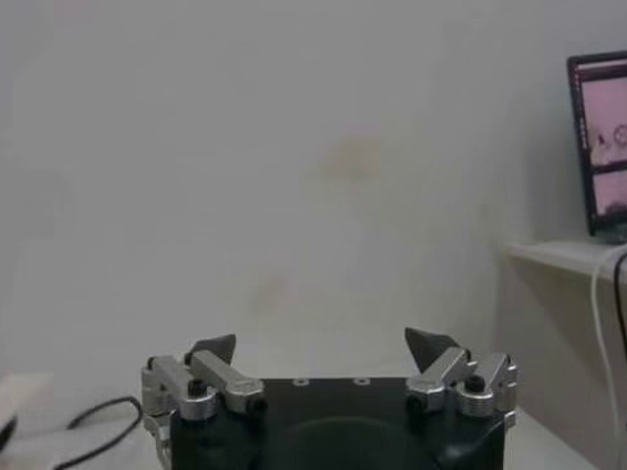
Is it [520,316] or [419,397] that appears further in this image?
[520,316]

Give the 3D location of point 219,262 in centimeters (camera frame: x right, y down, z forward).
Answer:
(-14.0, 4.1, 61.6)

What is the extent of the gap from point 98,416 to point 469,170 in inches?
26.78

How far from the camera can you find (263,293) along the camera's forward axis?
63.3 centimetres

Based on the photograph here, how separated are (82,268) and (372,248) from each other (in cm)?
42.6

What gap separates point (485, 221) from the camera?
0.691 metres

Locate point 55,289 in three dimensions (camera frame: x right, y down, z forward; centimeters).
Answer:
(-36.5, 7.7, 57.9)

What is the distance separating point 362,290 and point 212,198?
0.268 m

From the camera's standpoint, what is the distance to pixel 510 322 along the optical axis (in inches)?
28.17

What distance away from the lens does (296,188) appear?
627 mm

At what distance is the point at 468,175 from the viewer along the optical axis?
67.8cm

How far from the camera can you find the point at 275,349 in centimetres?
64.4

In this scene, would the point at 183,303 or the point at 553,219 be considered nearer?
the point at 183,303

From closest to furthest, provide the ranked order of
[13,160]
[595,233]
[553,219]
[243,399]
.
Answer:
[243,399], [13,160], [595,233], [553,219]

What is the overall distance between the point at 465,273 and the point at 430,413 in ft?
1.914

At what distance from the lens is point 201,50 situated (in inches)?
22.97

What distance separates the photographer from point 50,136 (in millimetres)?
559

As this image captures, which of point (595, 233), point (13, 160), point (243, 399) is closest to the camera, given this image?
point (243, 399)

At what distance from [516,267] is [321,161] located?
0.375m

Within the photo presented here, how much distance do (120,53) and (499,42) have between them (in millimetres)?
566

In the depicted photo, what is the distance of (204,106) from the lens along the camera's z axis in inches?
23.28

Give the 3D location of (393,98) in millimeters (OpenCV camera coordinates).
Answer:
(121, -205, 642)
